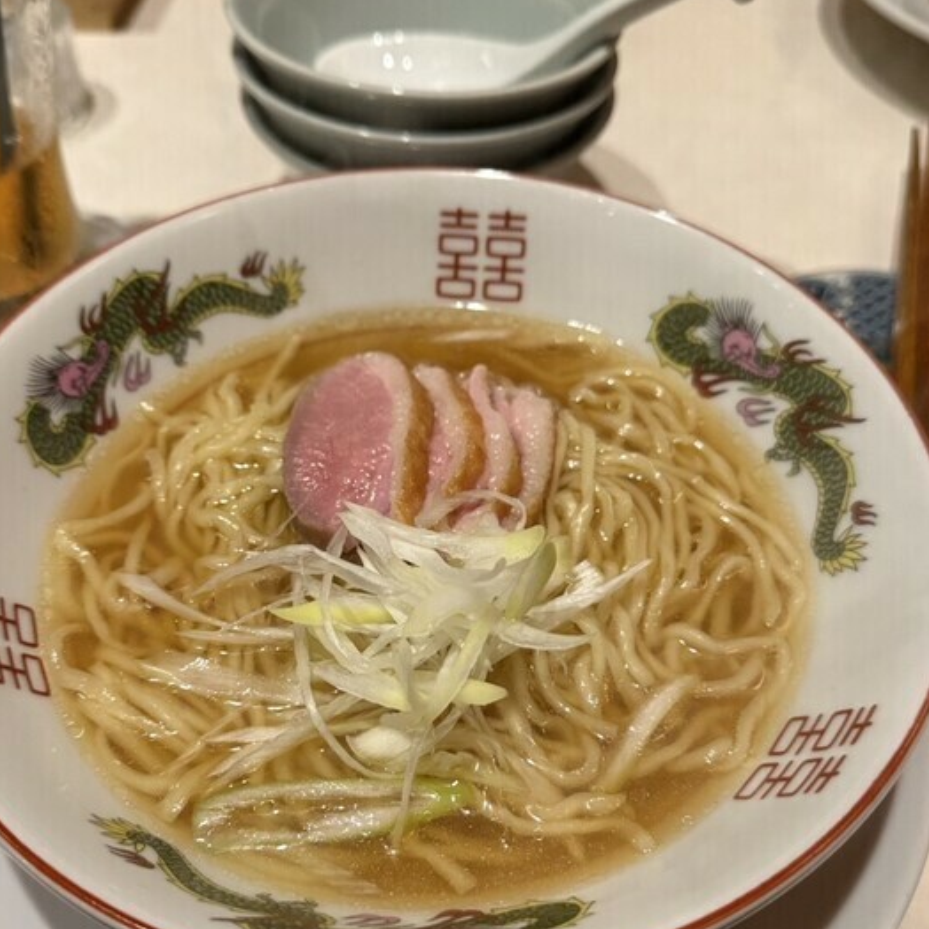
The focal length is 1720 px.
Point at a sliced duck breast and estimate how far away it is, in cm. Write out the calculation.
Pixel: (357, 444)
Opposite edges: (312, 541), (396, 359)
Size in pixels = √((396 − 312)² + (541 − 359)²) = 200 px
Real size ≈ 4.9 cm
Distance from the camera = focal length × real size / size in pixels = 1720 × 4.9 / 200 = 42.1 cm
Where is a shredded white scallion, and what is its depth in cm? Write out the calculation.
Pixel: (387, 635)
Opposite edges: (153, 672), (642, 566)
Size in pixels = √((642 − 153)² + (672 − 566)²) = 500 px
Real size ≈ 11.0 cm
Distance from the camera = focal length × real size / size in pixels = 1720 × 11.0 / 500 = 37.8 cm
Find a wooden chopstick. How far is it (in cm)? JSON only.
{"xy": [922, 302], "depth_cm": 45.2}
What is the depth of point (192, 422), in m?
0.45
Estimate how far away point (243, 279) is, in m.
0.46
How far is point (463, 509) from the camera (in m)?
0.41
